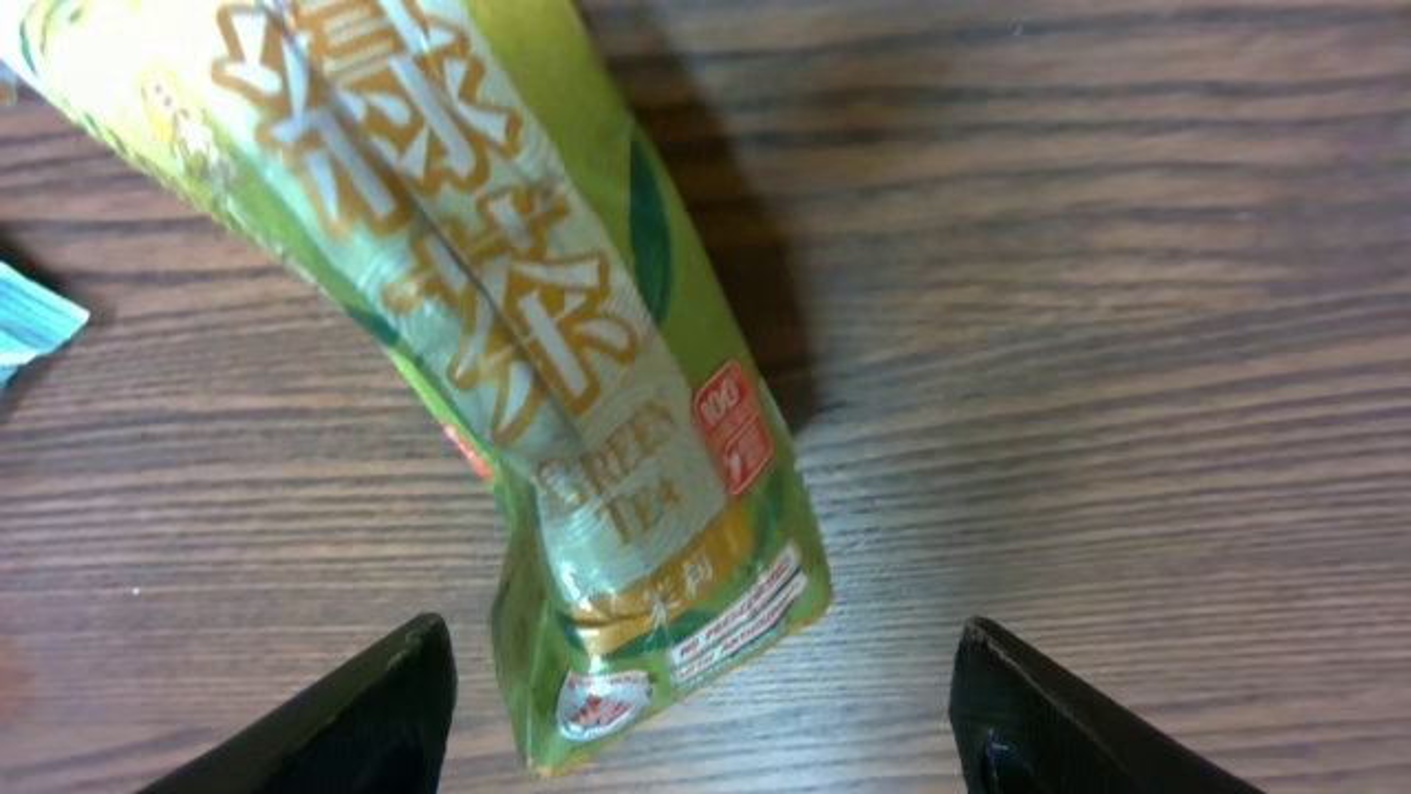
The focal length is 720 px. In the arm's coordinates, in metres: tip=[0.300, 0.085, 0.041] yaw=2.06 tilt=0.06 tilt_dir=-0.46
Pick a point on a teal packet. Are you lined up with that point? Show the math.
Teal packet: at (40, 318)
Spot straight below the gripper: (699, 631)
Error right in the picture ≈ -0.123 m
Error up in the picture ≈ 0.027 m
Picture right, in the arm's axes = (cos(yaw), sin(yaw)) = (cos(2.06), sin(2.06)) = (-0.470, 0.883)
Picture up, in the arm's axes = (-sin(yaw), cos(yaw)) = (-0.883, -0.470)
Move = error right × picture right + error up × picture up = -0.123 × (-0.470, 0.883) + 0.027 × (-0.883, -0.470) = (0.034, -0.121) m
Goal = tip + move = (0.300, 0.085) + (0.034, -0.121) = (0.334, -0.036) m
Length of the move = √(0.034² + (-0.121)²) = 0.126 m
Lined up (within 0.02 m)? 0.126 ≥ 0.02, so no
